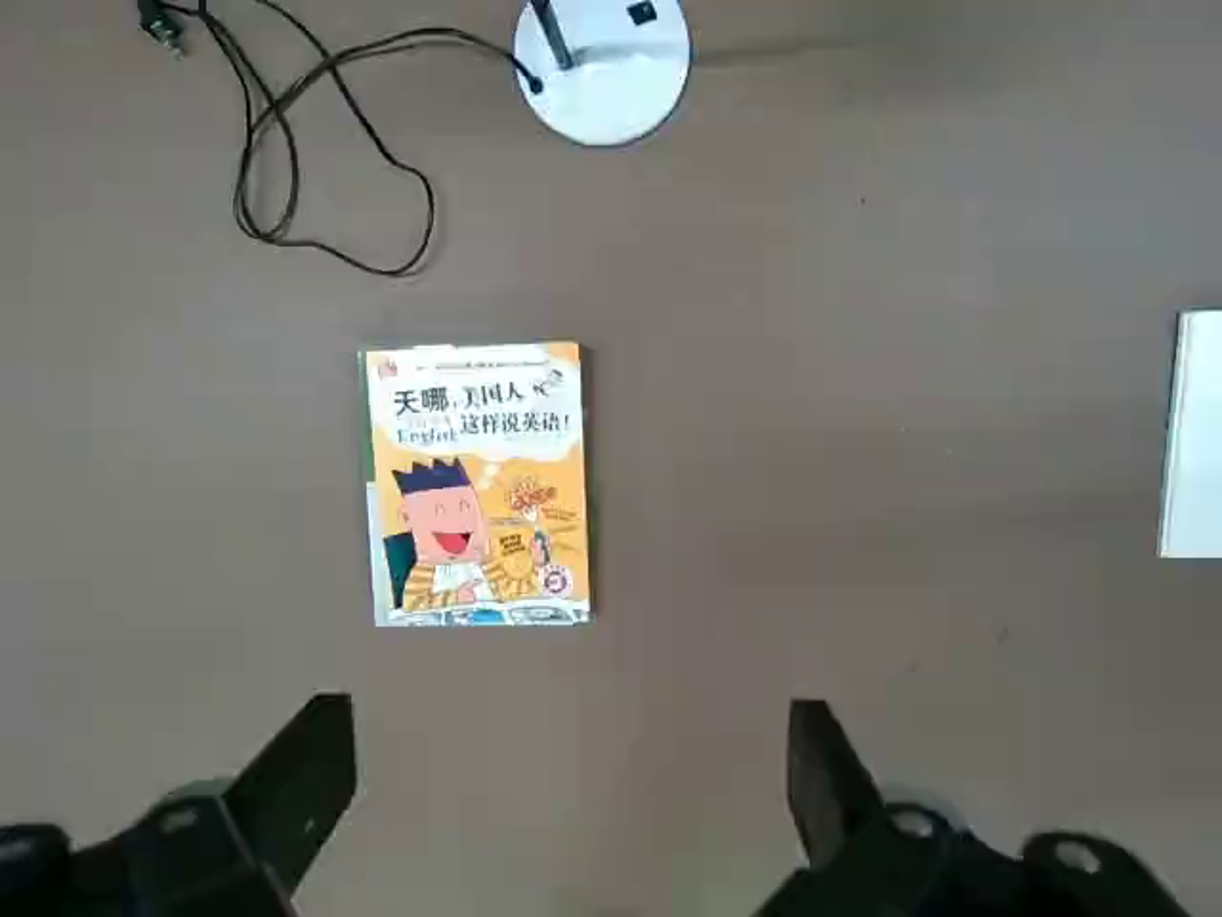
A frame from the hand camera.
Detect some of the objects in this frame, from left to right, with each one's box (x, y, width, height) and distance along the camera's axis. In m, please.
- yellow book: [359, 342, 233, 285]; 0.618 m
- white desk lamp: [514, 0, 177, 145]; 0.590 m

